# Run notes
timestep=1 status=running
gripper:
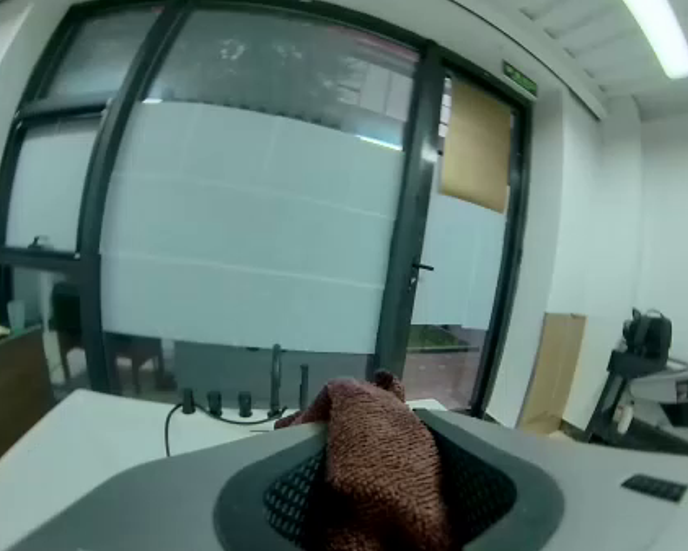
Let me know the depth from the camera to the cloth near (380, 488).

0.05 m

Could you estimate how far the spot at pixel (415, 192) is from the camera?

1.29 m

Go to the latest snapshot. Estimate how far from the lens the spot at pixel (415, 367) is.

1.43 m

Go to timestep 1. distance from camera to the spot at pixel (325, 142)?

1.23 m

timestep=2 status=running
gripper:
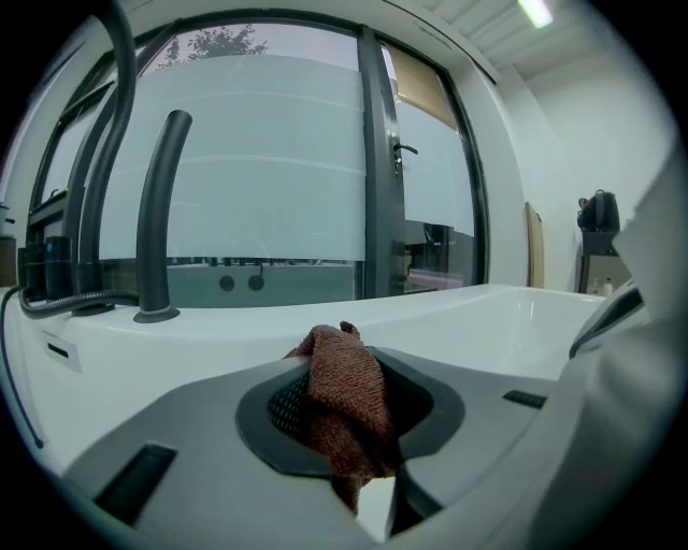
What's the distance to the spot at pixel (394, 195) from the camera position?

0.66 m

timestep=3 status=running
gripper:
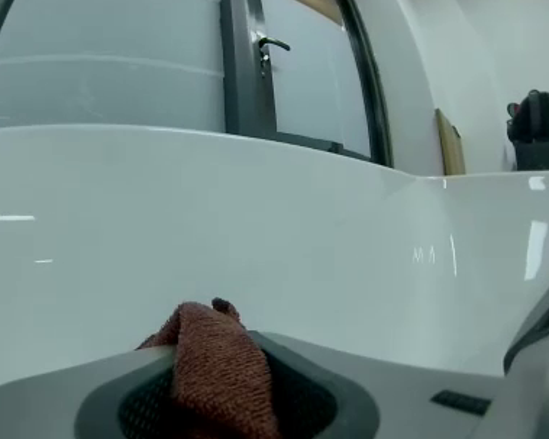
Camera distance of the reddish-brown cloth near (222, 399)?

0.05 m

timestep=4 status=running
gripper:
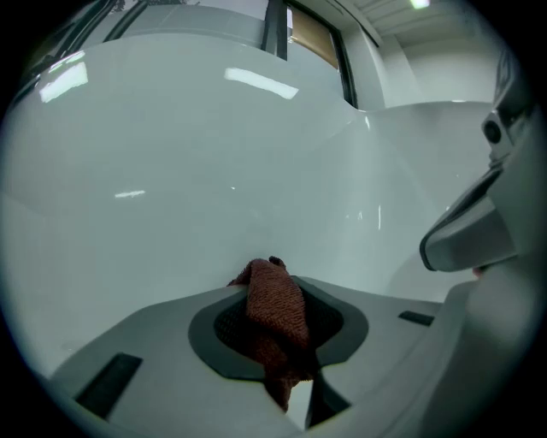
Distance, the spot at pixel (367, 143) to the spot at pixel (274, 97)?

0.21 m

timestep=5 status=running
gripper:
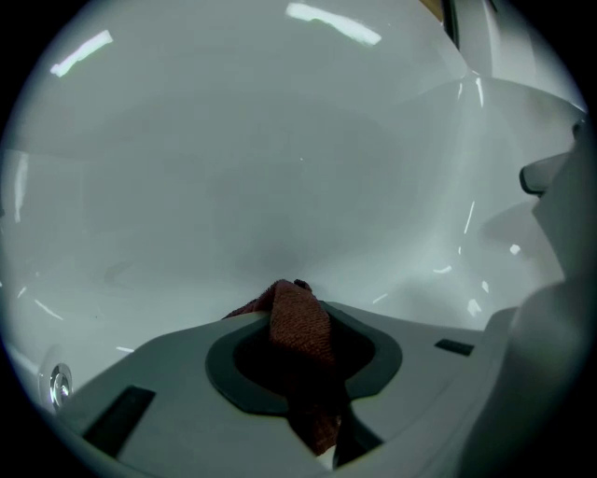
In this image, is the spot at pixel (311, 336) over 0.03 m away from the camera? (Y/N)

Y

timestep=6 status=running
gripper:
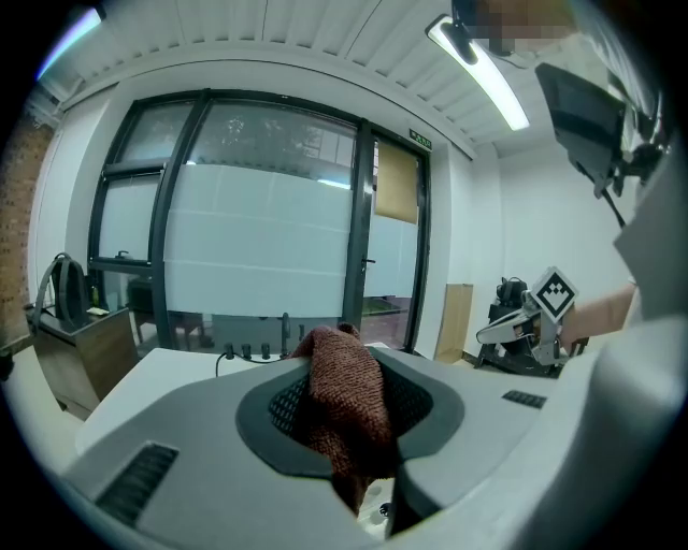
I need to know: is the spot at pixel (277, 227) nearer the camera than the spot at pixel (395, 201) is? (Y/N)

Y

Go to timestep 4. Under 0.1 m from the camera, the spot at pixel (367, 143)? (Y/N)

N

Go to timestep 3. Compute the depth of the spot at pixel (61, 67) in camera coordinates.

0.37 m

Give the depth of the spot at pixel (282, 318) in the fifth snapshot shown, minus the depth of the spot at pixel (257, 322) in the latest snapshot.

-1.15 m

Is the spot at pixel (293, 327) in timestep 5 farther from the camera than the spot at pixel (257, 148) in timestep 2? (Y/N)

N

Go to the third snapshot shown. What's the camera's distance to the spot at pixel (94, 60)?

0.43 m

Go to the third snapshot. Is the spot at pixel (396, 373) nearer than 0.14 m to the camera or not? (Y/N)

Y

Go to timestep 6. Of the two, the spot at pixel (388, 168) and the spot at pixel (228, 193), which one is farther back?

the spot at pixel (388, 168)

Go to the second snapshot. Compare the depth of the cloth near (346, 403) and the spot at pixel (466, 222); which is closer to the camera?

the cloth near (346, 403)

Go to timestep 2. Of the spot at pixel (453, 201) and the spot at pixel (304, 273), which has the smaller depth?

the spot at pixel (304, 273)

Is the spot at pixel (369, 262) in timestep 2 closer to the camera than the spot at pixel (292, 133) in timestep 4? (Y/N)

N

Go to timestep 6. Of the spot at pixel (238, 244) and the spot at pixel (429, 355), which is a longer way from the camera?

the spot at pixel (429, 355)

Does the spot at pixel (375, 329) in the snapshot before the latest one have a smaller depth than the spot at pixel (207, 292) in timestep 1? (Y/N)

Y

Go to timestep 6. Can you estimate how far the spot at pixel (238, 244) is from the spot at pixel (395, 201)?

1.50 m

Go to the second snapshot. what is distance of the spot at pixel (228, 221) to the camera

0.50 m

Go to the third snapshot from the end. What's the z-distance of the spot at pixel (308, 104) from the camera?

0.15 m

